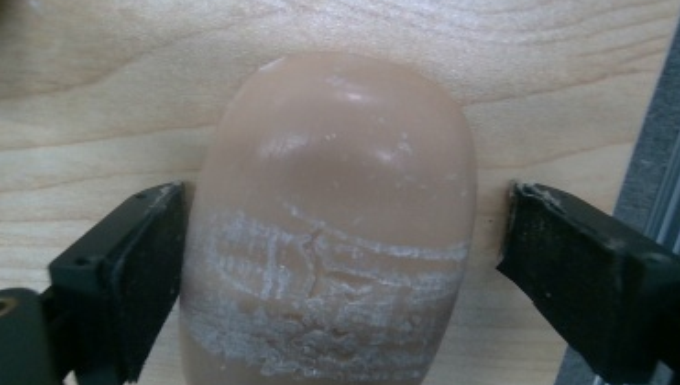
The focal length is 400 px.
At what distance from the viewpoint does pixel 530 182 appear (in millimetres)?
98

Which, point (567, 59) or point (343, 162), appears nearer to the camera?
point (343, 162)

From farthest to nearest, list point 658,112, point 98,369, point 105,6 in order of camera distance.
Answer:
1. point 658,112
2. point 105,6
3. point 98,369

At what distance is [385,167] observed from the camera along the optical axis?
0.232 ft

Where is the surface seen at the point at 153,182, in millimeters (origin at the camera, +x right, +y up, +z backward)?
(-45, 2, -94)

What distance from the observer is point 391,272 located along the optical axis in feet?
0.236

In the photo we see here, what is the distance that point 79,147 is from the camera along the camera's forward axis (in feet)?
0.300

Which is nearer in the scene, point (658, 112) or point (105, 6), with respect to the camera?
point (105, 6)

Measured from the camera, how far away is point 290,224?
0.229 feet

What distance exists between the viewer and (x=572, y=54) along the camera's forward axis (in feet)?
0.297

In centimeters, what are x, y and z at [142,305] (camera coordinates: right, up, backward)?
(-3.4, -1.9, -6.6)

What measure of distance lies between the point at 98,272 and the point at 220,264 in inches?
0.81

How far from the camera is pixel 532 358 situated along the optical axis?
0.112 metres

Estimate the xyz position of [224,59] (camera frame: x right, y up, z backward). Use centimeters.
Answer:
(-2.6, 3.0, -8.8)

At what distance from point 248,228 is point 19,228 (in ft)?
0.224

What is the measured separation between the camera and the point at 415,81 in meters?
0.080

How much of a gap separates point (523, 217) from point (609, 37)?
4.6cm

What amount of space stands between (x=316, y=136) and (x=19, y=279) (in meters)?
0.090

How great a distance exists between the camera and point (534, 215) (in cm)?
8.1

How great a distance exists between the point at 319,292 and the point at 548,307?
46 mm

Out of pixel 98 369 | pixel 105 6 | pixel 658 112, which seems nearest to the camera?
pixel 98 369

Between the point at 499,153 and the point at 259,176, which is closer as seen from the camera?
the point at 259,176
